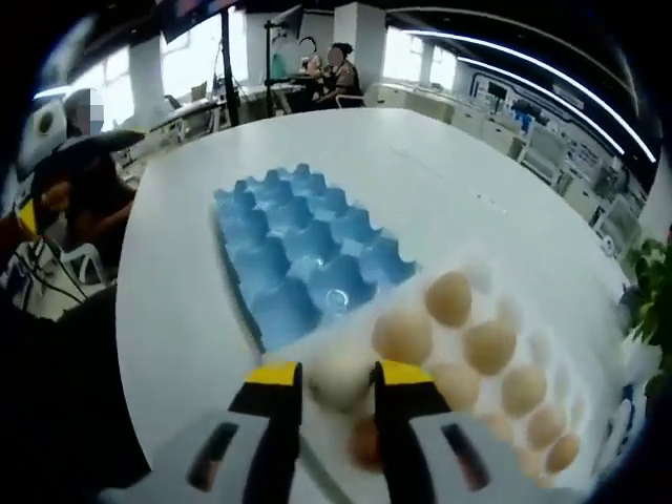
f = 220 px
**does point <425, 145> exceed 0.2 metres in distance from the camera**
yep

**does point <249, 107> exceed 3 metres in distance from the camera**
nope

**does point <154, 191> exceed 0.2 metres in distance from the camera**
yep

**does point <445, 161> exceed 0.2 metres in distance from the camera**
yep

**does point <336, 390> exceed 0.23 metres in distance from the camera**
nope

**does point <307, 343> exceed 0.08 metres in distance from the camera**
yep

